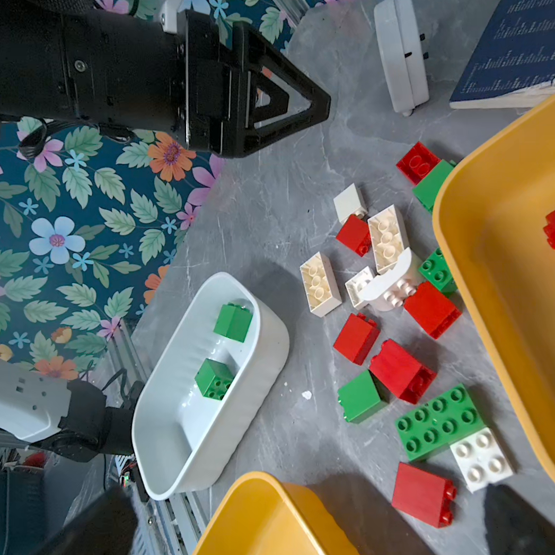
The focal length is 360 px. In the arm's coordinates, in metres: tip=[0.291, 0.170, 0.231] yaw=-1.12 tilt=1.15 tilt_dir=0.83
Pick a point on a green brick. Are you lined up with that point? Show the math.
Green brick: at (442, 422)
Where the gripper would land, going straight down: (505, 516)
Error right in the image ≈ -0.024 m
Error up in the image ≈ 0.059 m
Image right, in the arm's axes = (cos(yaw), sin(yaw)) = (cos(-1.12), sin(-1.12)) = (0.436, -0.900)
Image up, in the arm's axes = (-sin(yaw), cos(yaw)) = (0.900, 0.436)
Move = error right × image right + error up × image up = -0.024 × (0.436, -0.900) + 0.059 × (0.900, 0.436) = (0.043, 0.047) m
New position = tip + move = (0.291, 0.170) + (0.043, 0.047) = (0.334, 0.217) m
Length of the move = √(0.043² + 0.047²) = 0.064 m
Lined up (within 0.02 m)? 0.064 ≥ 0.02, so no
